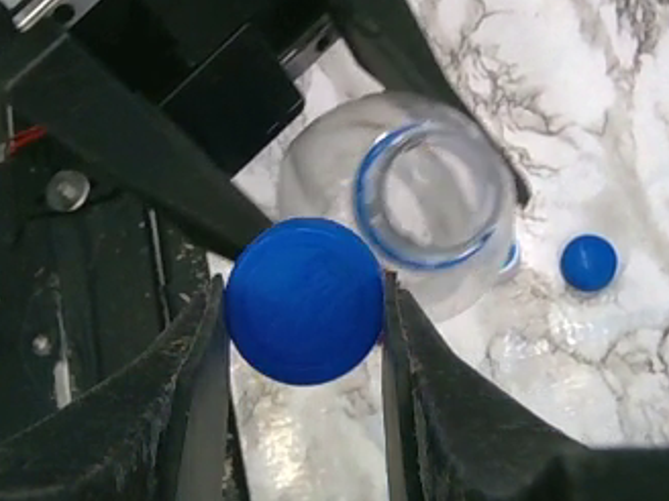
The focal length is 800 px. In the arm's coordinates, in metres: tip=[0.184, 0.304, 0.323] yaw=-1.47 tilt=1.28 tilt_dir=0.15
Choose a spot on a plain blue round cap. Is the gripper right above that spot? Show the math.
Plain blue round cap: at (302, 302)
Going straight down, the gripper lands at: (309, 305)
Offset right in the picture ≈ 0.000 m
Offset up in the picture ≈ -0.002 m
Picture right, in the arm's axes = (cos(yaw), sin(yaw)) = (cos(-1.47), sin(-1.47)) = (0.101, -0.995)
Picture up, in the arm's axes = (-sin(yaw), cos(yaw)) = (0.995, 0.101)
Move = offset right * picture right + offset up * picture up = 0.000 * (0.101, -0.995) + (-0.002) * (0.995, 0.101) = (-0.002, 0.000) m
Goal = tip + move = (0.184, 0.304) + (-0.002, 0.000) = (0.182, 0.304) m
Distance to move = sqrt((-0.002)^2 + 0.000^2) = 0.002 m
Lined up (within 0.02 m)? 0.002 < 0.02, so yes
